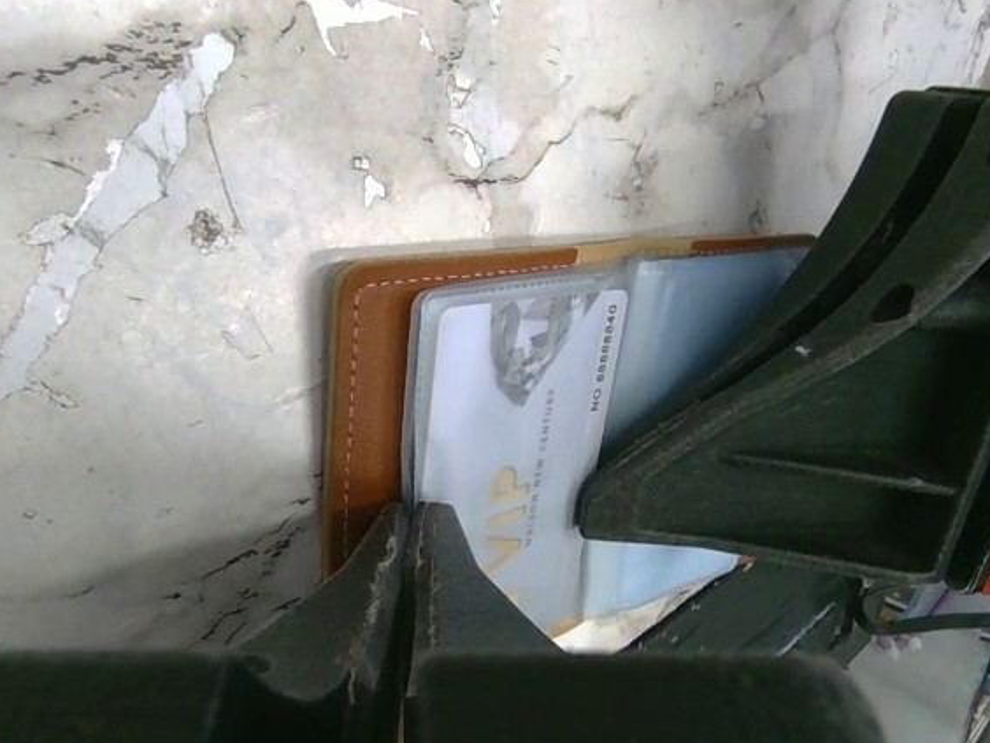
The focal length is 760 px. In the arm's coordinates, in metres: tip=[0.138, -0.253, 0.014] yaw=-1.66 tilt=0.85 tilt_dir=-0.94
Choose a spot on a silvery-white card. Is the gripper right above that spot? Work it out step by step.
Silvery-white card: pixel (527, 348)
Going straight down, the gripper lands at: (396, 507)
Gap right in the picture ≈ 0.025 m
Gap up in the picture ≈ 0.030 m
Picture right, in the arm's axes = (cos(yaw), sin(yaw)) = (cos(-1.66), sin(-1.66)) = (-0.089, -0.996)
Picture up, in the arm's axes = (-sin(yaw), cos(yaw)) = (0.996, -0.089)
Move = gap right × picture right + gap up × picture up = 0.025 × (-0.089, -0.996) + 0.030 × (0.996, -0.089) = (0.028, -0.028) m
Goal = tip + move = (0.138, -0.253) + (0.028, -0.028) = (0.166, -0.281) m
Distance to move = √(0.028² + (-0.028)²) = 0.040 m
Lined up (within 0.02 m)? 0.040 ≥ 0.02, so no
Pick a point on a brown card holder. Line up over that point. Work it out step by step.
Brown card holder: pixel (378, 287)
Going straight down, the gripper lands at: (396, 507)
Gap right in the picture ≈ -0.007 m
Gap up in the picture ≈ 0.046 m
Picture right, in the arm's axes = (cos(yaw), sin(yaw)) = (cos(-1.66), sin(-1.66)) = (-0.089, -0.996)
Picture up, in the arm's axes = (-sin(yaw), cos(yaw)) = (0.996, -0.089)
Move = gap right × picture right + gap up × picture up = -0.007 × (-0.089, -0.996) + 0.046 × (0.996, -0.089) = (0.046, 0.003) m
Goal = tip + move = (0.138, -0.253) + (0.046, 0.003) = (0.184, -0.250) m
Distance to move = √(0.046² + 0.003²) = 0.046 m
Already lined up (within 0.02 m)? 0.046 ≥ 0.02, so no
